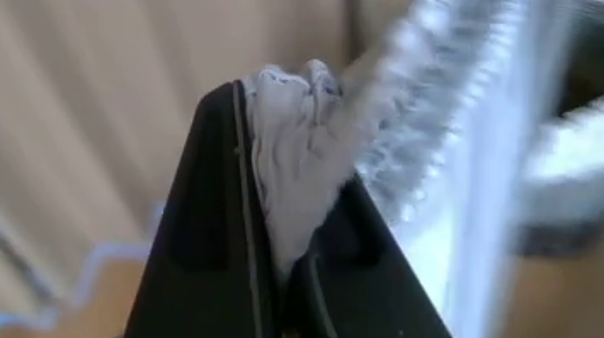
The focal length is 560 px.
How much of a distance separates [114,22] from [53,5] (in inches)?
3.84

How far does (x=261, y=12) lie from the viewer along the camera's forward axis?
100.1cm

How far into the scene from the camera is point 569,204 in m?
0.92

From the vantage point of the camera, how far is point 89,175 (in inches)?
39.11

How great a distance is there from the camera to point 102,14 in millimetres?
838

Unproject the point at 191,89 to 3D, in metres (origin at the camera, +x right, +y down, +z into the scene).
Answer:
(-0.208, -0.152, 1.039)

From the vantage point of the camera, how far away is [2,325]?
3.635ft

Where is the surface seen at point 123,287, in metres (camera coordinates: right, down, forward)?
(-0.374, 0.250, 1.160)

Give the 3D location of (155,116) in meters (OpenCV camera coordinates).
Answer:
(-0.272, -0.099, 1.019)

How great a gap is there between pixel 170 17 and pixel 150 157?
305mm

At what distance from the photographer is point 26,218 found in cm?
97.4

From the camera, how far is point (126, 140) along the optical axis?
1047mm

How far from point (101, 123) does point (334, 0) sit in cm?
50.5

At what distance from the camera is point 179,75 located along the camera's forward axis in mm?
989

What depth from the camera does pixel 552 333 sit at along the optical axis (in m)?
1.01
